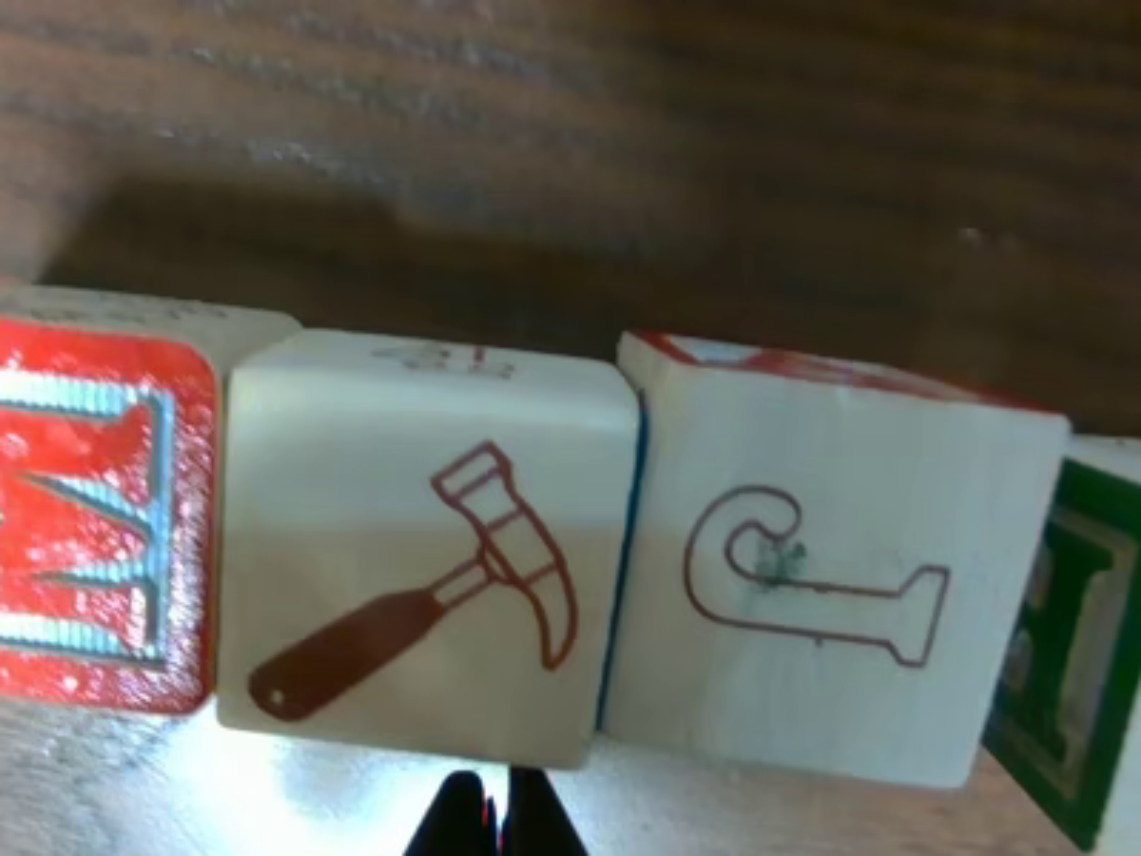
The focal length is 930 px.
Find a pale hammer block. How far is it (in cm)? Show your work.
Position in the image: (429, 543)
Edges: (223, 523), (619, 569)
Span in the image = √((619 - 223)² + (569 - 523)²) = 399 px
Real span ≈ 3.0 cm
Depth = focal length · real span / span in the image = 930 · 3.0 / 399 = 7.0 cm
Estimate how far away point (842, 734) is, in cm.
7.1
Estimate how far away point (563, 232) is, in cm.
9.1
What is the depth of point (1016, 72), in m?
0.086
